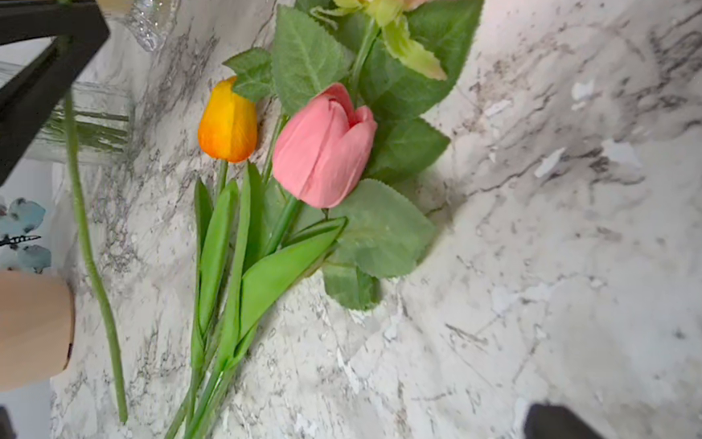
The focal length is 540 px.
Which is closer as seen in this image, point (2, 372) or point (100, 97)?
point (100, 97)

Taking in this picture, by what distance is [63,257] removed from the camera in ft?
2.197

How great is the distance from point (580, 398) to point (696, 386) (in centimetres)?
3.0

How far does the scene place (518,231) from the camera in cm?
19.1

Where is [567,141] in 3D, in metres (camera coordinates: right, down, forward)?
(0.065, -0.024, 0.179)

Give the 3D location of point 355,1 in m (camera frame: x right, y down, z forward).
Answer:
(0.001, -0.078, 0.201)

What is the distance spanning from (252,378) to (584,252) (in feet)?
0.649

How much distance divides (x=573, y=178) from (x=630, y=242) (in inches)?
0.89

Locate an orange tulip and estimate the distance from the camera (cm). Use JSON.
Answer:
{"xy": [227, 121], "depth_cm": 29.1}

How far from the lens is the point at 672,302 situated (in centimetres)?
16.0

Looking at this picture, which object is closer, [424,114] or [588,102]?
[588,102]

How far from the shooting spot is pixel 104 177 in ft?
1.819

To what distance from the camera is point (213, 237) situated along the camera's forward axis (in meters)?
0.317

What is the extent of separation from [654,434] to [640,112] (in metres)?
0.079

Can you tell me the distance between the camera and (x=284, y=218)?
0.801 ft

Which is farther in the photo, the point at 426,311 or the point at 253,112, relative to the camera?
the point at 253,112

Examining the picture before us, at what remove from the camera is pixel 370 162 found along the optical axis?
0.747 ft

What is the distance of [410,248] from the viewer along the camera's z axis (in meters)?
0.207
